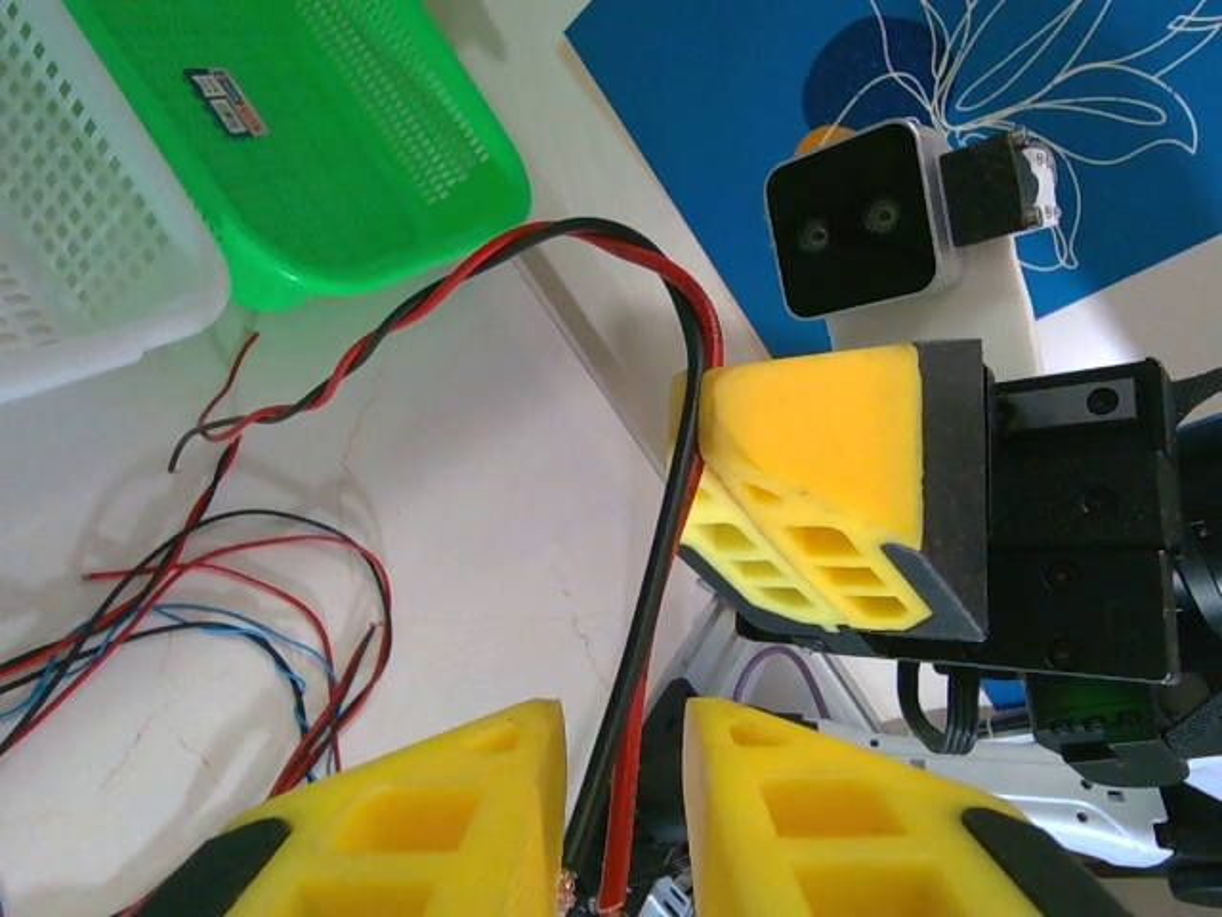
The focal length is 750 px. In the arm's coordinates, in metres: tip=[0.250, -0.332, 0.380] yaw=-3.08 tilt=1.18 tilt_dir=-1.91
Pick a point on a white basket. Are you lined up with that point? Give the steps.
White basket: at (111, 266)
Spot straight below the gripper: (45, 881)
Offset right in the picture ≈ -0.076 m, after correcting for the viewing angle (in raw pixels, the point is right of the landing spot)
Offset up in the picture ≈ 0.267 m
Picture right, in the arm's axes = (cos(yaw), sin(yaw)) = (cos(-3.08), sin(-3.08)) = (-0.998, -0.062)
Picture up, in the arm's axes = (-sin(yaw), cos(yaw)) = (0.062, -0.998)
Move = offset right × picture right + offset up × picture up = -0.076 × (-0.998, -0.062) + 0.267 × (0.062, -0.998) = (0.092, -0.262) m
Target = tip + move = (0.250, -0.332) + (0.092, -0.262) = (0.342, -0.594) m
Length of the move = √(0.092² + (-0.262)²) = 0.278 m
Lined up (within 0.02 m)? 0.278 ≥ 0.02, so no
